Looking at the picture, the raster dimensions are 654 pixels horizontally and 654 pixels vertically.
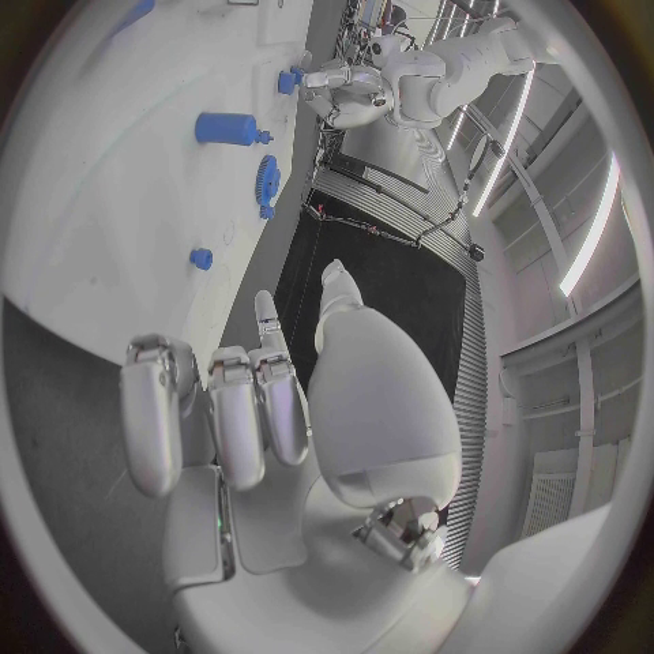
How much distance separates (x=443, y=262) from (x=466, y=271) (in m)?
0.440

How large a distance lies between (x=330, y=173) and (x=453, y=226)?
4.786 ft

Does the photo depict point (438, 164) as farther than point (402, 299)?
Yes

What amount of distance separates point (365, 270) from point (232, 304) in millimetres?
917

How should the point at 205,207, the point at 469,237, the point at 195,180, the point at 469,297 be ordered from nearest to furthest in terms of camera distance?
the point at 195,180, the point at 205,207, the point at 469,297, the point at 469,237

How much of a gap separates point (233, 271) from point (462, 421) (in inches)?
63.08

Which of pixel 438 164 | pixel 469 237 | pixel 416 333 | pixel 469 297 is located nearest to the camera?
pixel 416 333

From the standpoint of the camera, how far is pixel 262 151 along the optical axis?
195mm

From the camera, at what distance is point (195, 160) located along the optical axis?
84mm

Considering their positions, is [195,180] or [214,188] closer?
[195,180]

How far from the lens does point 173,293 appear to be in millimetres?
104

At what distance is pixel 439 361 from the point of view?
3.501ft

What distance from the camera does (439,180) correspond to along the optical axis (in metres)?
1.925

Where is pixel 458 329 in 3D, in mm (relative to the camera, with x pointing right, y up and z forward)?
(1024, -11, 1150)

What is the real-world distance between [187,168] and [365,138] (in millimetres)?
791

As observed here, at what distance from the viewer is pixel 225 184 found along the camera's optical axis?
0.136 m

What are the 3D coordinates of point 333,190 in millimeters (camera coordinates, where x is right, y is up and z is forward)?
(75, 701, 1049)

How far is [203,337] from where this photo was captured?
0.187 metres

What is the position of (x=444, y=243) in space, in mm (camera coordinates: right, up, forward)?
(1059, 578, 1307)

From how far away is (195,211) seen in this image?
0.104 meters

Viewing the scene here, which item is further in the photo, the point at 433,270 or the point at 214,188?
the point at 433,270

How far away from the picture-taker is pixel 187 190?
0.088 meters

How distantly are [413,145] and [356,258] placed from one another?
1.947 ft
